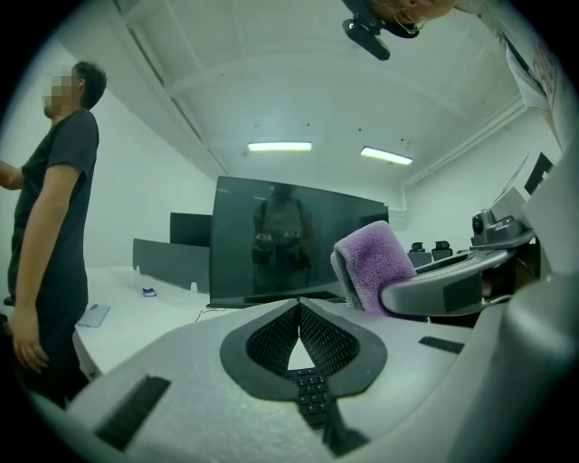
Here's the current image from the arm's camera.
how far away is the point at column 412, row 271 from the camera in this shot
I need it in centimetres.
9.4 cm
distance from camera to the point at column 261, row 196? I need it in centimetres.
36.5 cm
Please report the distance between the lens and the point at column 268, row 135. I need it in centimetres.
266.4 cm
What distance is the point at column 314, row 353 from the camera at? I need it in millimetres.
80 mm
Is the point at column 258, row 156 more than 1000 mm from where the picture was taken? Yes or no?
yes
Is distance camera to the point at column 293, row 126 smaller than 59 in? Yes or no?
no
